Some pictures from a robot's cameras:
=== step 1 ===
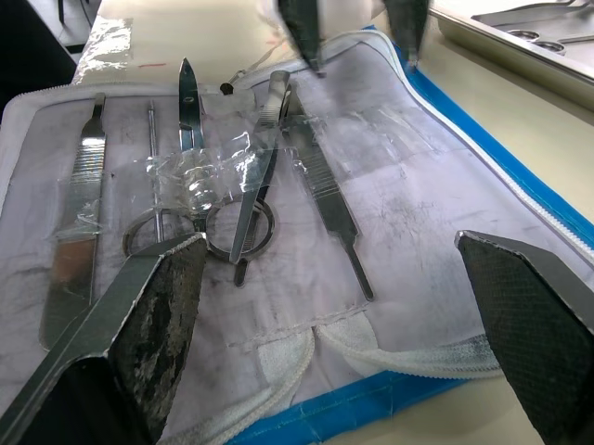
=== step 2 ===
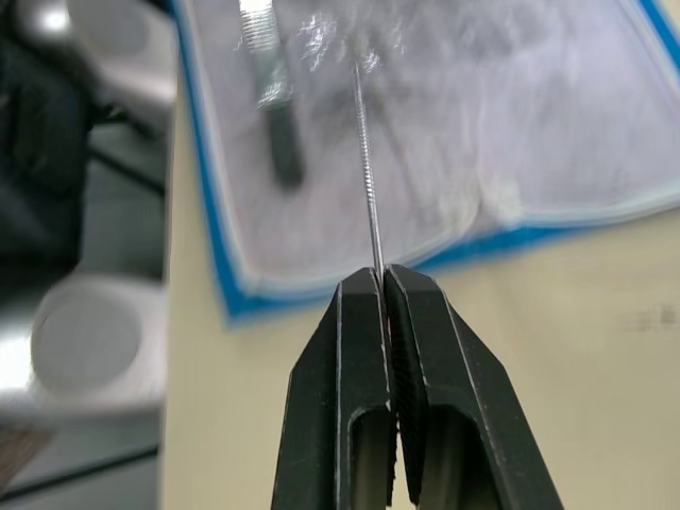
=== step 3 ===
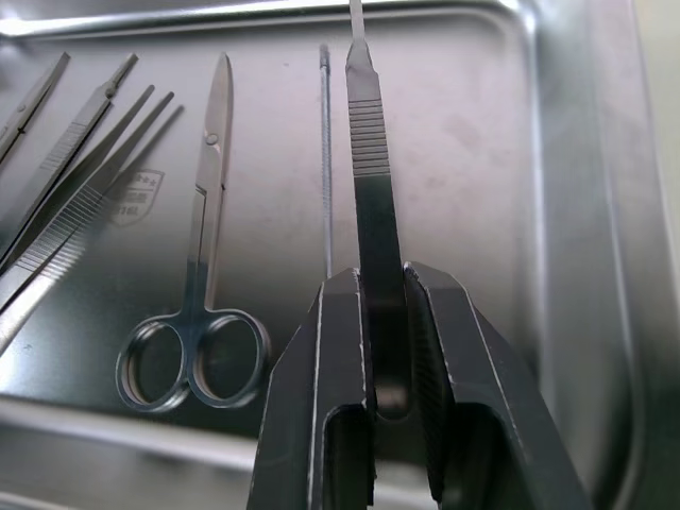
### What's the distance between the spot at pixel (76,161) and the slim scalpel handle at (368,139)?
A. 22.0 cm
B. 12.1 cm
B

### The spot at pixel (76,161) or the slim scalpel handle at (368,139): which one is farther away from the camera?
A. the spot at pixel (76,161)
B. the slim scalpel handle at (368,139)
A

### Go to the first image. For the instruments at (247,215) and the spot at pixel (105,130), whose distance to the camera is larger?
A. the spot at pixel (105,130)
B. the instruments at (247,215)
A

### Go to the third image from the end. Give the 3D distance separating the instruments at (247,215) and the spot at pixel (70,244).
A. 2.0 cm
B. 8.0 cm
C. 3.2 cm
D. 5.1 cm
D

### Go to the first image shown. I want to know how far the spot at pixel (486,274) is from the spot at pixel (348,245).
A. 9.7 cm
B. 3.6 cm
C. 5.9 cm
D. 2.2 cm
B

